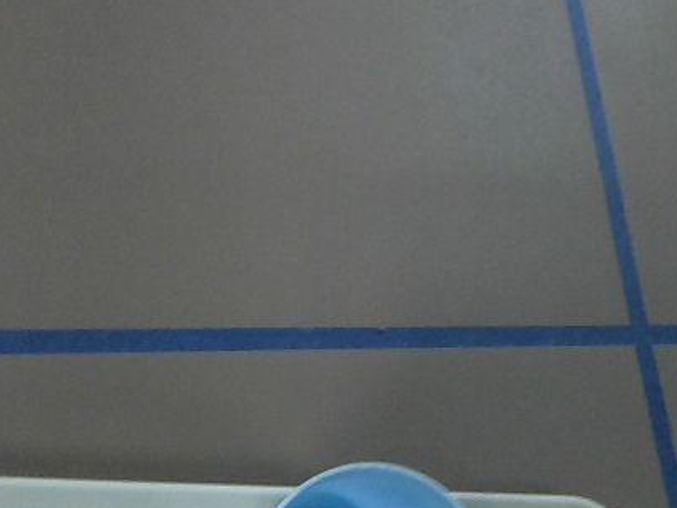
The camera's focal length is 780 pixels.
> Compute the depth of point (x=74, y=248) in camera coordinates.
about 32.0 cm
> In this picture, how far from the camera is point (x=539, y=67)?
about 41.2 cm
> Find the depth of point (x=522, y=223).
about 37.7 cm
